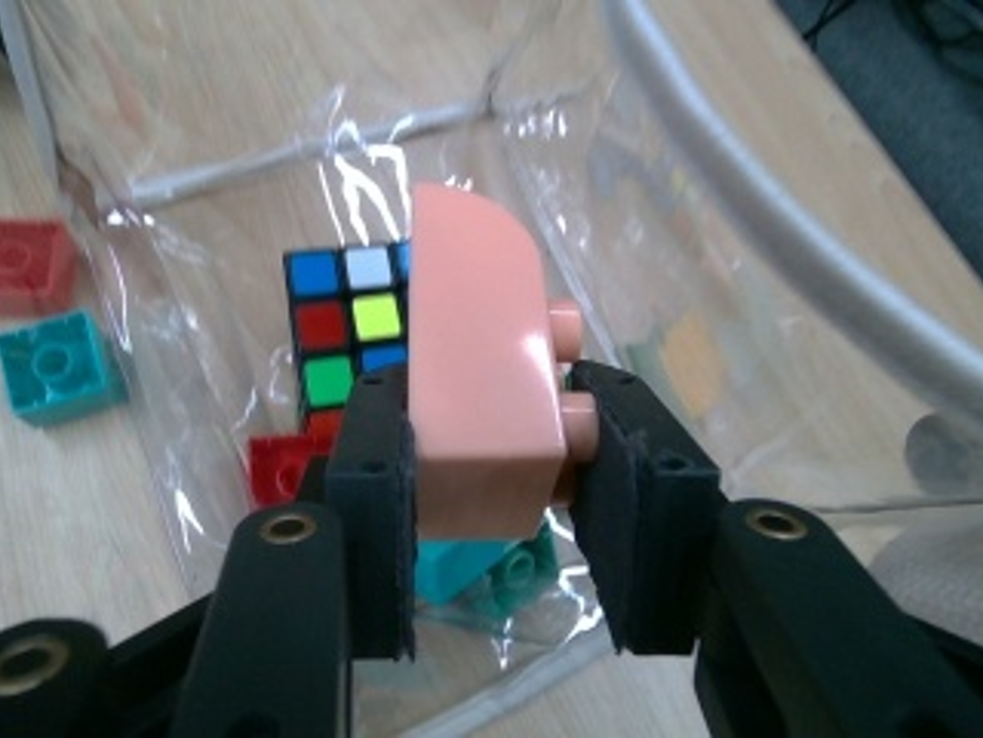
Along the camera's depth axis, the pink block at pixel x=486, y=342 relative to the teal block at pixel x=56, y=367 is closer.
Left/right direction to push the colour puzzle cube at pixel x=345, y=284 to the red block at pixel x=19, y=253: left.
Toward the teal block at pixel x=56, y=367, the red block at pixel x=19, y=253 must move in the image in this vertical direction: down.
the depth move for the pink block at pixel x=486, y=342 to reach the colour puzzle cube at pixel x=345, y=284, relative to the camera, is farther
